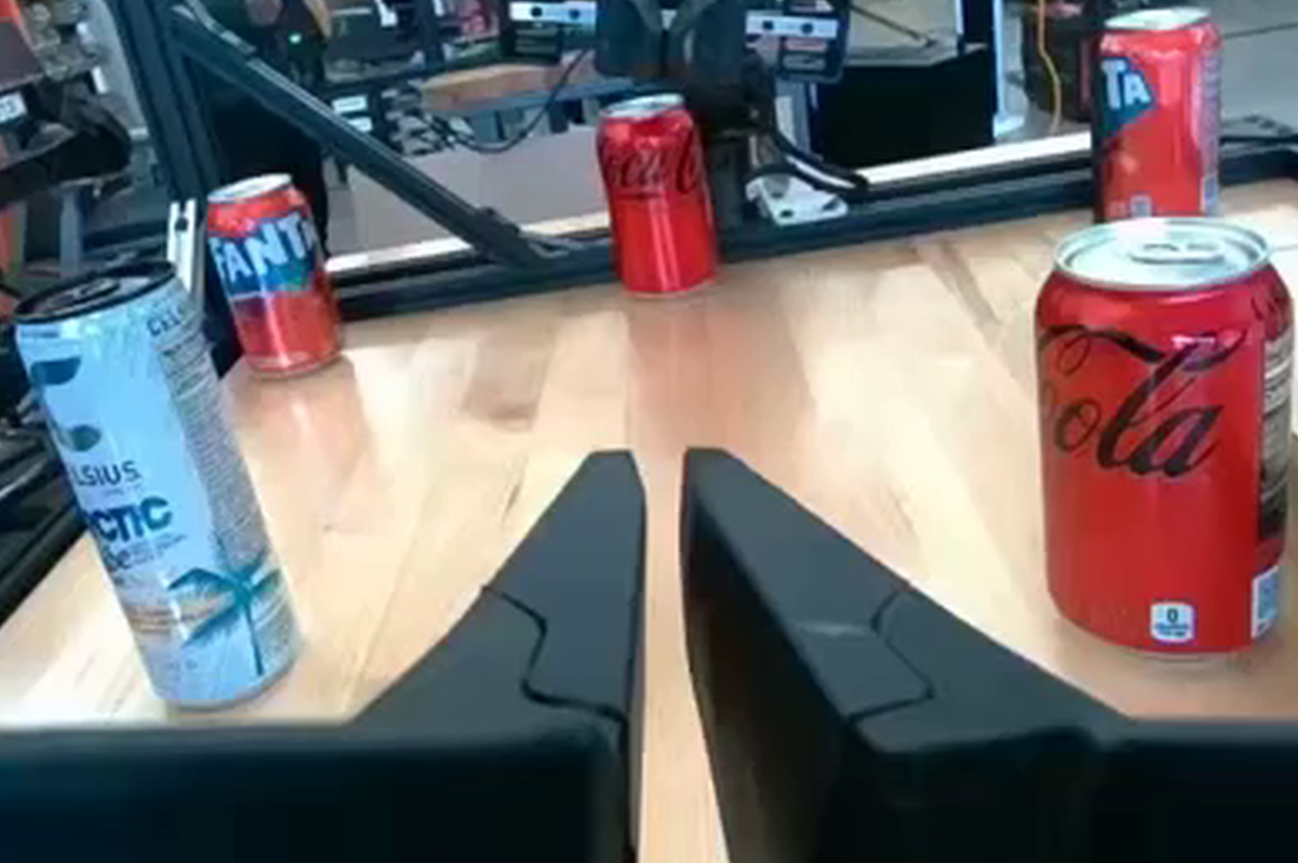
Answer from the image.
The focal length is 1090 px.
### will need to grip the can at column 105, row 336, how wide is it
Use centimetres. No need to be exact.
5 centimetres

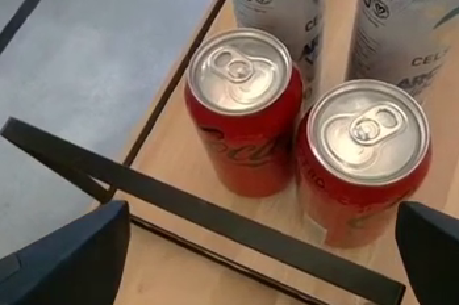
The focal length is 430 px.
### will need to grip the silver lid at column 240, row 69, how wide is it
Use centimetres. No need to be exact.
5 centimetres

